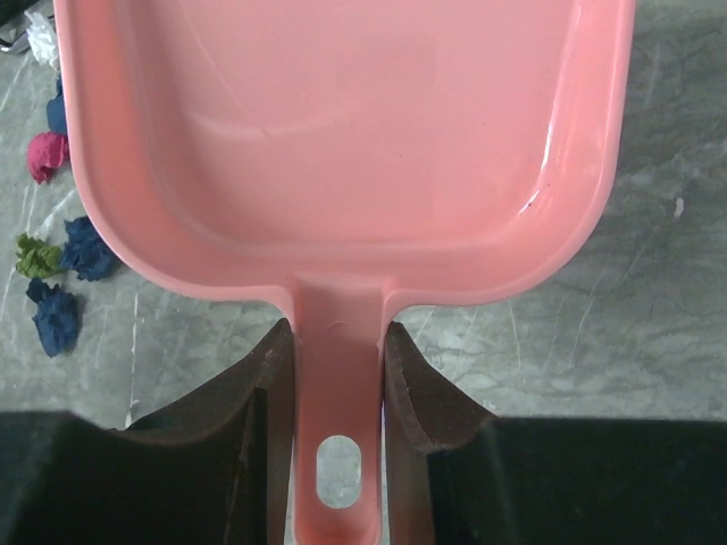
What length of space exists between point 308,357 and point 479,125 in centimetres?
8.1

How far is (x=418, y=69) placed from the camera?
0.139 meters

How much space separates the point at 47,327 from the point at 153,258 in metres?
0.323

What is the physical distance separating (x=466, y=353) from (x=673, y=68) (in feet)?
0.533

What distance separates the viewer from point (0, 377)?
0.441 metres

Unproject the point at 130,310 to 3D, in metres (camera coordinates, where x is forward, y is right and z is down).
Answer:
(0.367, -0.175, 0.029)

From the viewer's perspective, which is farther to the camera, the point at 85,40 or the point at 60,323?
the point at 60,323

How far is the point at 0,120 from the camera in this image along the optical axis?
1.461 feet

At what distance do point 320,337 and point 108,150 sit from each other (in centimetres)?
7.6

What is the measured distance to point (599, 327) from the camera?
230 mm

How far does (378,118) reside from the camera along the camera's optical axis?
14.2 cm

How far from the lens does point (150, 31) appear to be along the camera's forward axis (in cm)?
13.5

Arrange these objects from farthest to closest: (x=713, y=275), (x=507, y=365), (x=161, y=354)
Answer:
(x=161, y=354) → (x=507, y=365) → (x=713, y=275)

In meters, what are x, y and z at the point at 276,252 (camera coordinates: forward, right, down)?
(0.148, -0.026, -0.006)

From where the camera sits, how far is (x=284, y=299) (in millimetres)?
131

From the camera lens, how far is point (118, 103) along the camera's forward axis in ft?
0.437

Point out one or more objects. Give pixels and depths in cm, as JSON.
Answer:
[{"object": "pink dustpan", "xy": [348, 136], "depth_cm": 14.4}]

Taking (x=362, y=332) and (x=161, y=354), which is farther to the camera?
(x=161, y=354)
